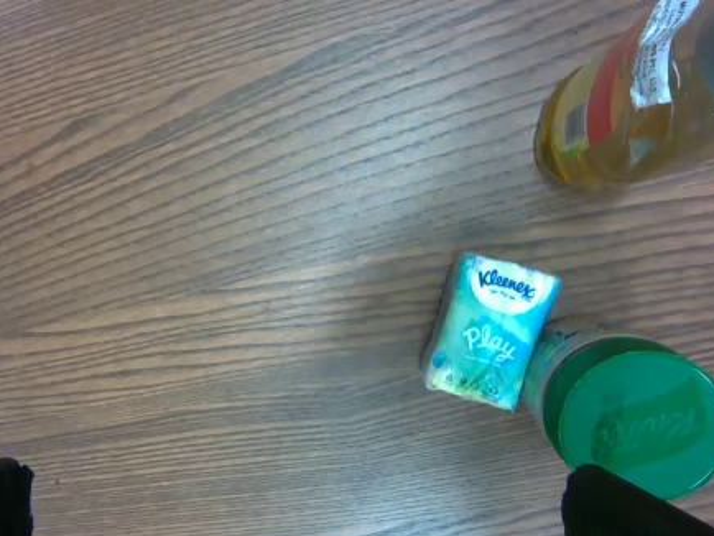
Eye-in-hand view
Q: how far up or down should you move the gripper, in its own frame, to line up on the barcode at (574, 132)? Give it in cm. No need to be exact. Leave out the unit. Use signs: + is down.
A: -4
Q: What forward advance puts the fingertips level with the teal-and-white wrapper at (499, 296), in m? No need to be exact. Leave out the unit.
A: 0.17
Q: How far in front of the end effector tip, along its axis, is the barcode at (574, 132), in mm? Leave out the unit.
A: 163
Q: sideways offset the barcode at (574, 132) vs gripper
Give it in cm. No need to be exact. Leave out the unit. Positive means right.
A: 11
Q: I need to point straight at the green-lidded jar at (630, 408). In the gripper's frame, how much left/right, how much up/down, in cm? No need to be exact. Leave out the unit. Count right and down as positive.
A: [13, 6]
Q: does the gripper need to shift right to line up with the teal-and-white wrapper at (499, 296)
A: yes
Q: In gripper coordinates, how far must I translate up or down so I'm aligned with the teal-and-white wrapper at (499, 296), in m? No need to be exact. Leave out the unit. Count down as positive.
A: 0.04
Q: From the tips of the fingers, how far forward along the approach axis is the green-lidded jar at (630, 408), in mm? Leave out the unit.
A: 105
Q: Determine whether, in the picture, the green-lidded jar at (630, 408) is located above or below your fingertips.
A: above
